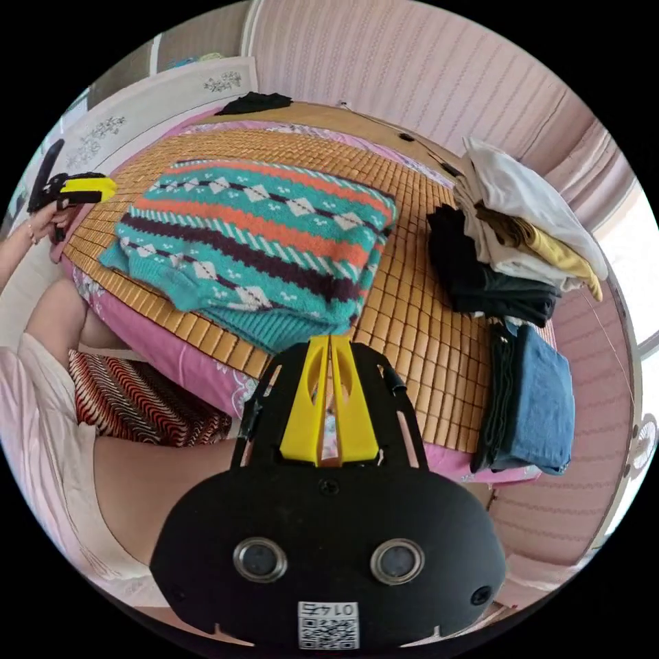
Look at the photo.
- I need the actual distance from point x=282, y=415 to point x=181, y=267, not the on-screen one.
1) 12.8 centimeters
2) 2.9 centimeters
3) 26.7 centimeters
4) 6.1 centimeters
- 3)
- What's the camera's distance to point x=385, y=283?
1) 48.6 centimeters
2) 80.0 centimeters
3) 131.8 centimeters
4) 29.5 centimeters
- 4)
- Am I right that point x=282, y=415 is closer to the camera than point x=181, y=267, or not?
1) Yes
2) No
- 1)
